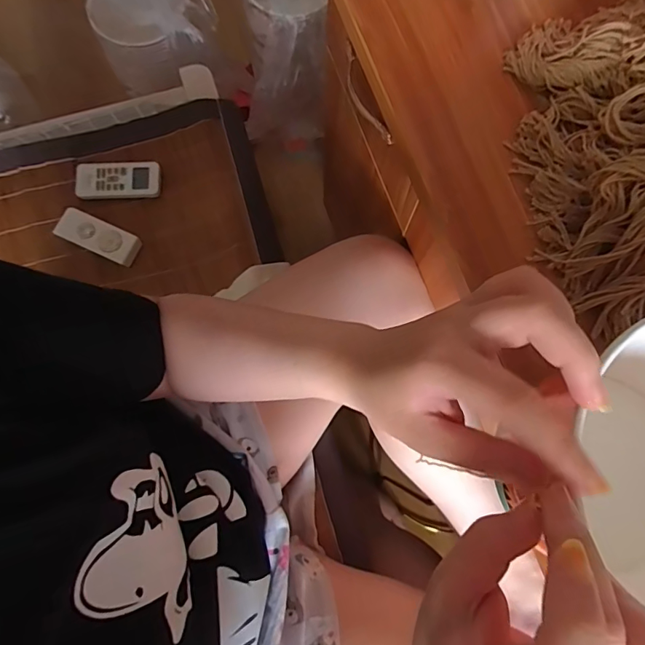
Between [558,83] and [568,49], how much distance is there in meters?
0.03

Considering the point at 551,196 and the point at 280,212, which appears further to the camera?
the point at 280,212

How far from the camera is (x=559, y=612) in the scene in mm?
136

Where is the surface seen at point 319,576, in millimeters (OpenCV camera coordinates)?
(-3, 290, 524)

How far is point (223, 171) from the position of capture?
2.275 ft

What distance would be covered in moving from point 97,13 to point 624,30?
0.78m

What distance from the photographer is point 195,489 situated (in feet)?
1.34

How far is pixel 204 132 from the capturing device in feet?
2.29

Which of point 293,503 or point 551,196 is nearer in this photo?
point 551,196

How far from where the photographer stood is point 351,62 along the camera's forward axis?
1.696 feet

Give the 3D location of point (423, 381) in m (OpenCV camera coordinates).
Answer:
(0.048, 0.028, 0.219)

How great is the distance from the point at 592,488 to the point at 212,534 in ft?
1.04

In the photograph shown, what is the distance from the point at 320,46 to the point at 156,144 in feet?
1.18

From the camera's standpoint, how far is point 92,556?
279 mm

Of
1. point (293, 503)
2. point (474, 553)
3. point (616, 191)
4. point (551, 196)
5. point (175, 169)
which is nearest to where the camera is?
point (474, 553)

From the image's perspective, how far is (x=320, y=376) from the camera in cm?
28.7

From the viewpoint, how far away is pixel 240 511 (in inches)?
17.67

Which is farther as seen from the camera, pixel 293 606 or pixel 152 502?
pixel 293 606

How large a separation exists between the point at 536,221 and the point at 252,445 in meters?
0.36

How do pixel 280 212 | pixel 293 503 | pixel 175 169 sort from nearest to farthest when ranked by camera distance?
pixel 293 503 → pixel 175 169 → pixel 280 212

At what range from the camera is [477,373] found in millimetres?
199

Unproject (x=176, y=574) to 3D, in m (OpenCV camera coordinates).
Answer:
(-0.107, 0.184, 0.334)

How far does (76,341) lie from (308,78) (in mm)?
753
